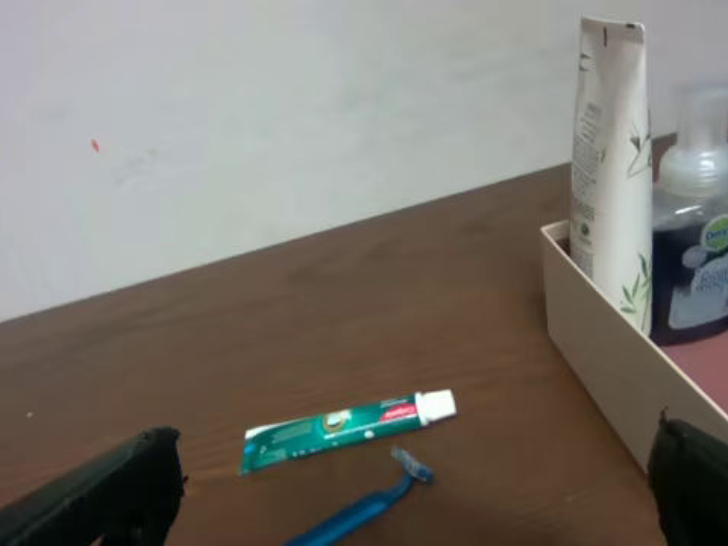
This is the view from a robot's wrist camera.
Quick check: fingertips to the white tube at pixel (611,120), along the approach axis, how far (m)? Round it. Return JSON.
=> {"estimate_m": 0.17}
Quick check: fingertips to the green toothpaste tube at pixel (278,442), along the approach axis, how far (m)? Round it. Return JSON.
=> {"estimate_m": 0.17}
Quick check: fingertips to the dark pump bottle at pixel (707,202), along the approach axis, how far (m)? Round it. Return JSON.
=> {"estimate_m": 0.20}
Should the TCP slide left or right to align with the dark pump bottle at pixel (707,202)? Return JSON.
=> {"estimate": "right"}
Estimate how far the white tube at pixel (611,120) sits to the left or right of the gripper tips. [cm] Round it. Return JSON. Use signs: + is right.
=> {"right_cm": 10}
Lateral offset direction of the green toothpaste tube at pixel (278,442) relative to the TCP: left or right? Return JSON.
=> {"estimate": "left"}
